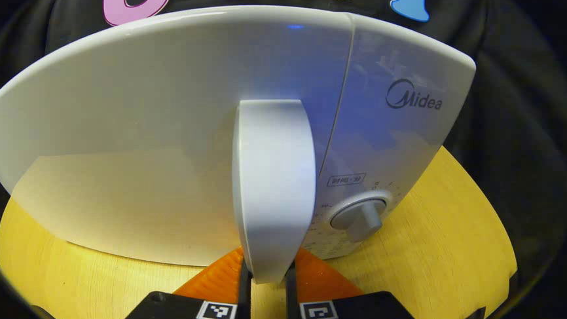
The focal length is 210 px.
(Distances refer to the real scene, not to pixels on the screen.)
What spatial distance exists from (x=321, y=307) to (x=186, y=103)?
0.327ft

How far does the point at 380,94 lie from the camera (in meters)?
0.065

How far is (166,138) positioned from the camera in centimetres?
6.8

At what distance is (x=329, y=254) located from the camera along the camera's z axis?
18.5 cm

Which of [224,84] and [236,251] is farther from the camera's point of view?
[236,251]

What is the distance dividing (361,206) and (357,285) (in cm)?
16.0

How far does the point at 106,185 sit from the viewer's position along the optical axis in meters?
0.082

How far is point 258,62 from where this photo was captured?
5.4 centimetres

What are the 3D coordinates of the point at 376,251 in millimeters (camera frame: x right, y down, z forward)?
(118, 129, 220)

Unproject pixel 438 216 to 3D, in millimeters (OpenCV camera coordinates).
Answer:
(249, 101, 252)

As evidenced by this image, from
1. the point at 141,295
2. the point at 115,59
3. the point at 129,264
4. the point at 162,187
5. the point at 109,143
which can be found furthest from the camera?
the point at 129,264

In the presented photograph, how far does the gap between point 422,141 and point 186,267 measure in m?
0.240

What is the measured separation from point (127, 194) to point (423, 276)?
12.46 inches

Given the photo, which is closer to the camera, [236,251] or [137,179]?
[137,179]

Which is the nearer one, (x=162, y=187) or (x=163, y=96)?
(x=163, y=96)

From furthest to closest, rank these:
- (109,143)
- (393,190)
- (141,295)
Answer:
(141,295) → (393,190) → (109,143)

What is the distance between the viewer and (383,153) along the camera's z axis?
86mm

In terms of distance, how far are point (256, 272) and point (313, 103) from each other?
0.311ft

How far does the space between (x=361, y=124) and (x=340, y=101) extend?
0.047ft

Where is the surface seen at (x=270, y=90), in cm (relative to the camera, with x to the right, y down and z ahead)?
(-0.4, -2.4, 6.1)

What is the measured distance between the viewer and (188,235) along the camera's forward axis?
12.3cm

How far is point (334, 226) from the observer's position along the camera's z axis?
0.123 m

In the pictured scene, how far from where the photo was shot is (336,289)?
81 mm
